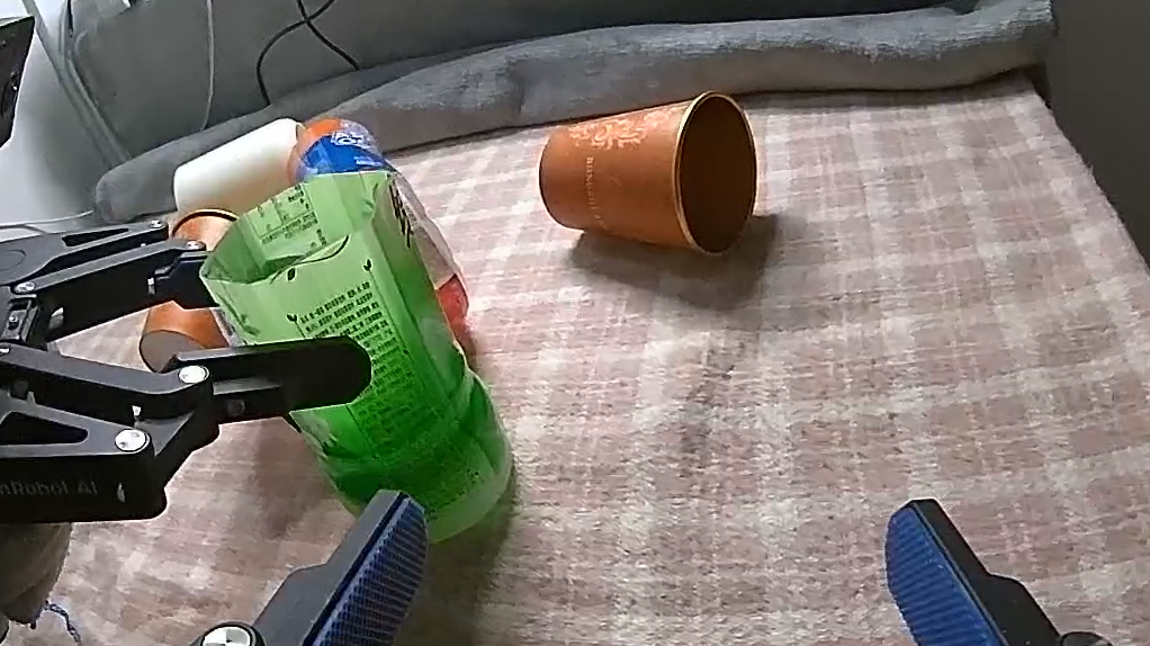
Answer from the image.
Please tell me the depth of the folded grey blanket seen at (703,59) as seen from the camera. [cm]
40.7cm
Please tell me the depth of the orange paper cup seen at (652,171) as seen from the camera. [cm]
28.4cm
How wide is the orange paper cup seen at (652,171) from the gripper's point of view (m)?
0.063m
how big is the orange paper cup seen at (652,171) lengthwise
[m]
0.103m
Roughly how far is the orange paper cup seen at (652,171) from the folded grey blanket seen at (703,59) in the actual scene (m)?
0.162m
